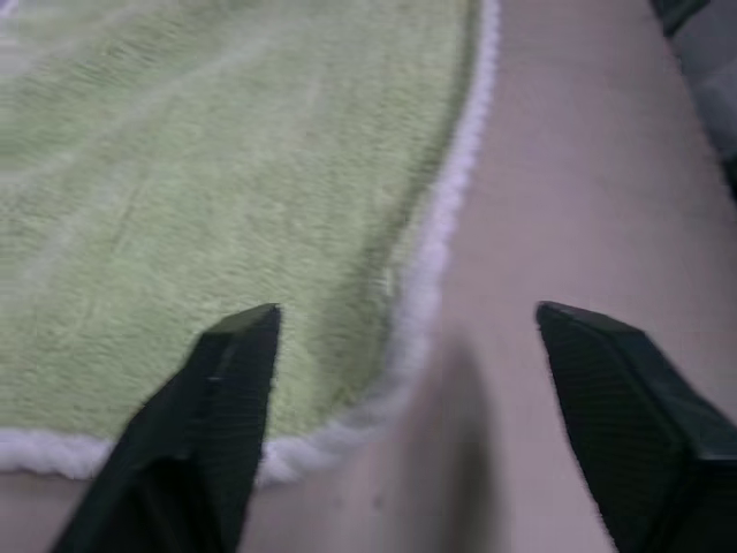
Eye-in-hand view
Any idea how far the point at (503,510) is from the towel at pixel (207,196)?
Around 11.2 centimeters.

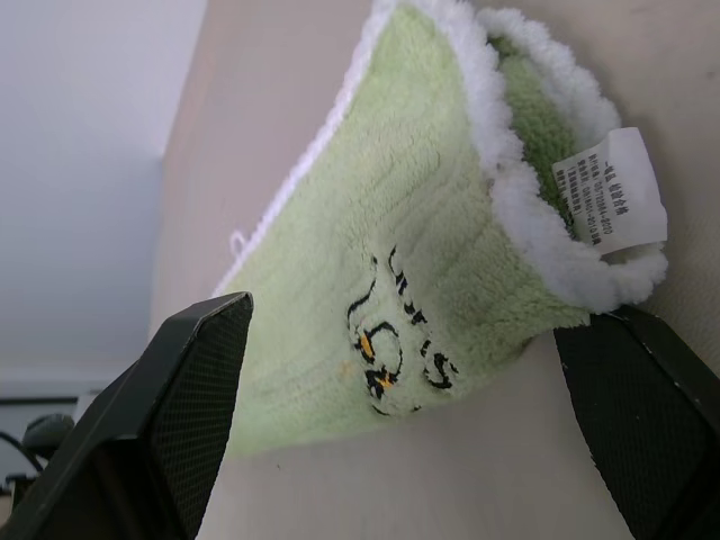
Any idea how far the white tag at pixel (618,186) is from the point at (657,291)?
Around 2.1 centimeters.

